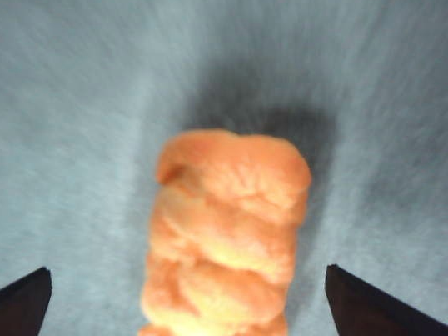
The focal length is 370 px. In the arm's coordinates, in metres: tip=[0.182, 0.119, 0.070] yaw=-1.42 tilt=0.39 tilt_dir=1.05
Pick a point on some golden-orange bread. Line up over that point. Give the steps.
Golden-orange bread: at (223, 256)
Spot straight below the gripper: (193, 276)
Gap right in the image ≈ 0.010 m
Gap up in the image ≈ 0.008 m
Image right, in the arm's axes = (cos(yaw), sin(yaw)) = (cos(-1.42), sin(-1.42)) = (0.150, -0.989)
Image up, in the arm's axes = (-sin(yaw), cos(yaw)) = (0.989, 0.150)
Move = gap right × image right + gap up × image up = 0.010 × (0.150, -0.989) + 0.008 × (0.989, 0.150) = (0.009, -0.009) m
New position = tip + move = (0.182, 0.119) + (0.009, -0.009) = (0.191, 0.110) m
Distance to move = √(0.009² + (-0.009)²) = 0.013 m
Lined up to begin with (within 0.02 m)? 0.013 < 0.02, so yes
